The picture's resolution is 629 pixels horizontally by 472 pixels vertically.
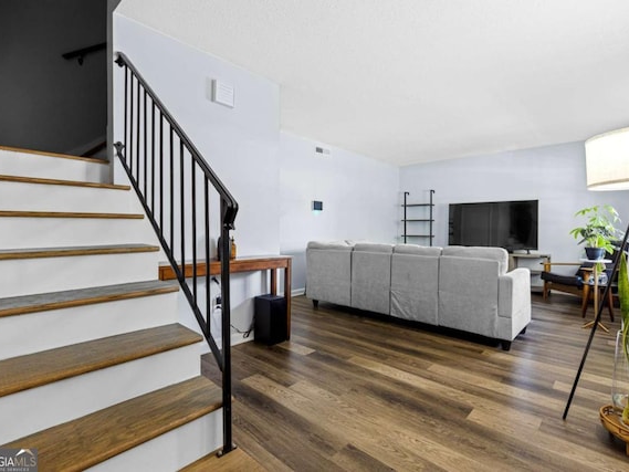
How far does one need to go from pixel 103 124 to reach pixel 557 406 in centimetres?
450

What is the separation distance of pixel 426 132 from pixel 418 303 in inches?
116

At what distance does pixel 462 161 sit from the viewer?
6869 mm

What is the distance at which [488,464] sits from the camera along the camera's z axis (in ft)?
4.94

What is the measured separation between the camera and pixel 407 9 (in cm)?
228

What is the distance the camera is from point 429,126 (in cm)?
490

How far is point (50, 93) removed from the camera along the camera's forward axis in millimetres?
3268

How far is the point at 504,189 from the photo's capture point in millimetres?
6323

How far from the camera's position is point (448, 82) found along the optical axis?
3.40m

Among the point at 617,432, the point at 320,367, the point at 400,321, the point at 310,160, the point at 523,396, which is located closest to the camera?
the point at 617,432

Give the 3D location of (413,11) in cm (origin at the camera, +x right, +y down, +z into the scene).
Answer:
(69, -156, 230)

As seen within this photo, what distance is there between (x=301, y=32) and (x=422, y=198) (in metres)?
5.54

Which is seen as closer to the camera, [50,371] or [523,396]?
[50,371]

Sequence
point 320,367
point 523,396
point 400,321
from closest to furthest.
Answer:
point 523,396
point 320,367
point 400,321

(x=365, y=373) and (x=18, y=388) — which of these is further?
(x=365, y=373)

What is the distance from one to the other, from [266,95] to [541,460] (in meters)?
3.48

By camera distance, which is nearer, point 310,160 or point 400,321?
point 400,321

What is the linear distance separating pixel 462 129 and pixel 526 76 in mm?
1807

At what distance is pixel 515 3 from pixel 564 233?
485 centimetres

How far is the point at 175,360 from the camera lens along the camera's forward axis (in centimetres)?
151

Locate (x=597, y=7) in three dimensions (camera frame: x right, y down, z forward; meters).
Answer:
(1.90, -1.54, 2.20)

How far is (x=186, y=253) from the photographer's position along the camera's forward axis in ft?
9.33

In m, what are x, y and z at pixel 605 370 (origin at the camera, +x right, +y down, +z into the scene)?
(2.22, 1.03, 2.49)
